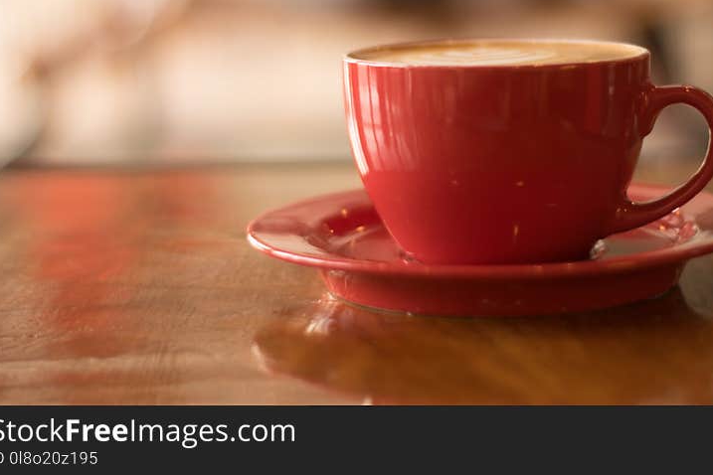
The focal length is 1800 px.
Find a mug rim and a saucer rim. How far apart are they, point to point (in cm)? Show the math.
Mug rim: pixel (561, 64), depth ≈ 54.5 cm
Saucer rim: pixel (505, 269), depth ≈ 52.5 cm
Difference in the image plane ≈ 6.3 cm
Depth difference = 54.5 - 52.5 = 2.0 cm
Straight-line distance = √(difference in the image plane² + depth difference²) = √(6.3² + 2.0²) = 6.6 cm
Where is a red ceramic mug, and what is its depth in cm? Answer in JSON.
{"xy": [511, 144], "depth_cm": 54.7}
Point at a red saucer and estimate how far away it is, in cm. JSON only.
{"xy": [493, 287], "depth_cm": 53.6}
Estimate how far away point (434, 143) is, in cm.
55.3
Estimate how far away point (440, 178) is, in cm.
55.6
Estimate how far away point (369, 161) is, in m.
0.576
